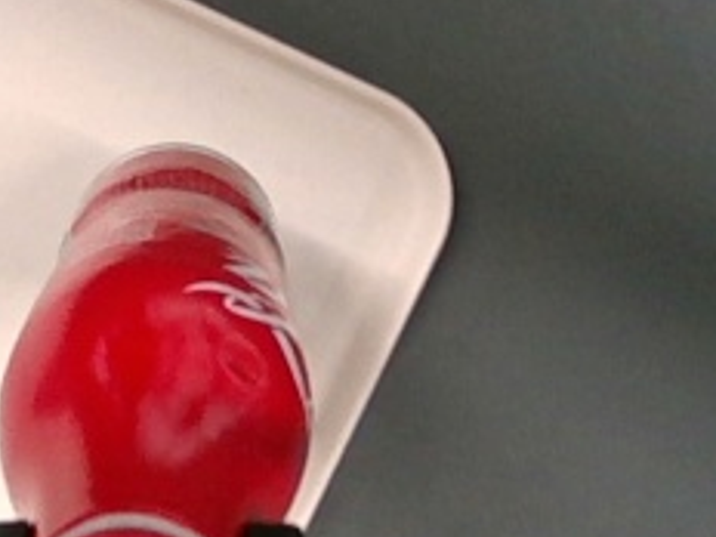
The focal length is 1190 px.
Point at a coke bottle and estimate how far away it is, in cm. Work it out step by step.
Position in the image: (146, 384)
Edge pixels: (10, 493), (297, 493)
Size in the image = 297 - 10 = 287 px
Physical size ~ 3.7 cm
Depth = focal length * physical size / size in the image = 1190 * 3.7 / 287 = 15.3 cm
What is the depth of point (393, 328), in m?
0.369
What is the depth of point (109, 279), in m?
0.166
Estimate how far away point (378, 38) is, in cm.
36.8
